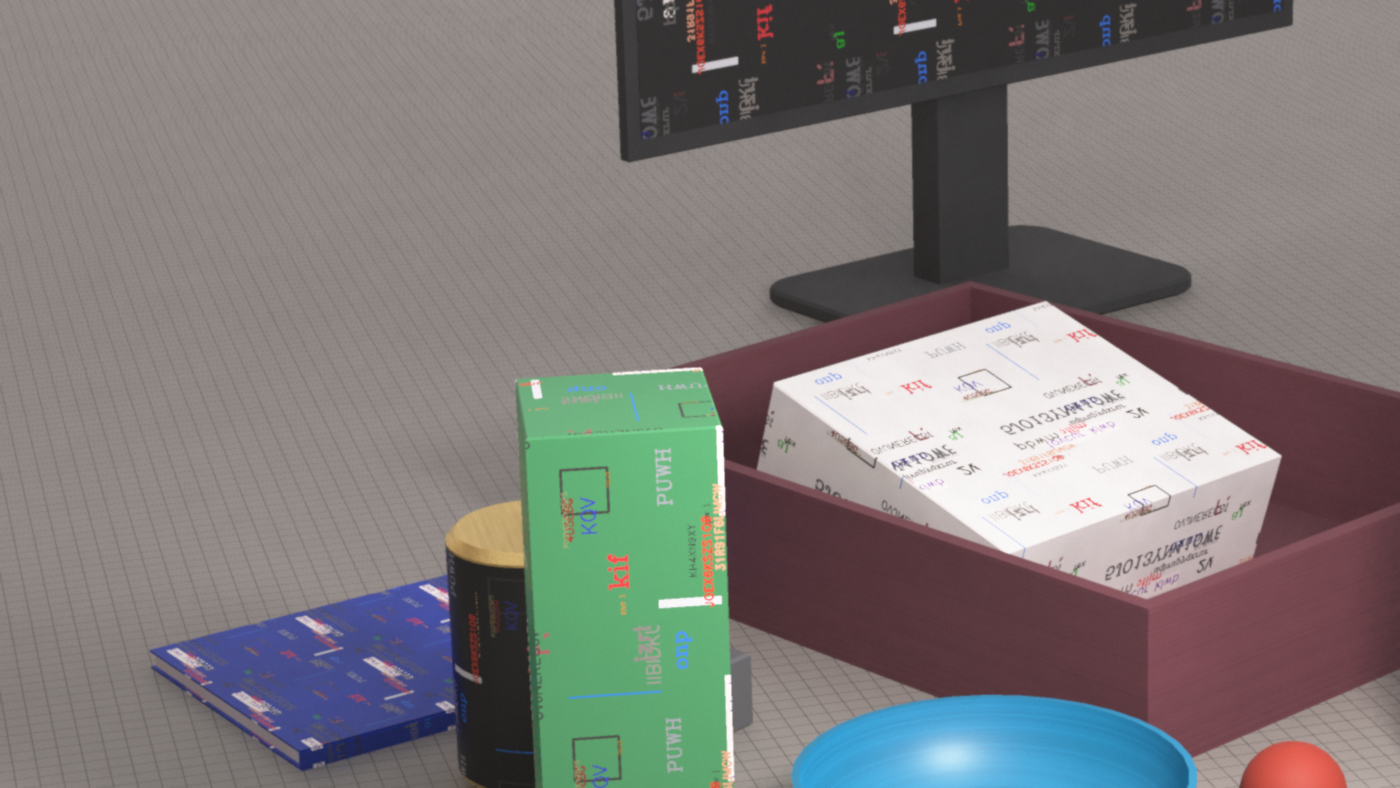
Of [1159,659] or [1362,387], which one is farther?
[1362,387]

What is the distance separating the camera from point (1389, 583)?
1.590m

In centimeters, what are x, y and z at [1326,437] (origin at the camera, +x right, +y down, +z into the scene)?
(30.9, 2.1, 177.9)

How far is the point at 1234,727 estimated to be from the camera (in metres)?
1.538

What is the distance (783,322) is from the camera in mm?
2159

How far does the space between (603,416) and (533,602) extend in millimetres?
73

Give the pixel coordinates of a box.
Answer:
(1031, 451)

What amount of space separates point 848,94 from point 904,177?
38.9 centimetres

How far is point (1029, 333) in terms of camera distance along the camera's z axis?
176.5cm

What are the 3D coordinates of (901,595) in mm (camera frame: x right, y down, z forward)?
(89, 89, 1599)

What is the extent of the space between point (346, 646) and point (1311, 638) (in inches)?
17.18

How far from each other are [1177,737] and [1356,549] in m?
0.127

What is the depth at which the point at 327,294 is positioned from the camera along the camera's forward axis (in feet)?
7.387

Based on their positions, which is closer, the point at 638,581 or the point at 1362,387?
the point at 638,581

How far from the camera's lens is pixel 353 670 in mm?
1625

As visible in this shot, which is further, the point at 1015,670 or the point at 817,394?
the point at 817,394

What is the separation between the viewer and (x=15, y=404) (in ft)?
6.741

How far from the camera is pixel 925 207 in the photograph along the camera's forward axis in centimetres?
218.5
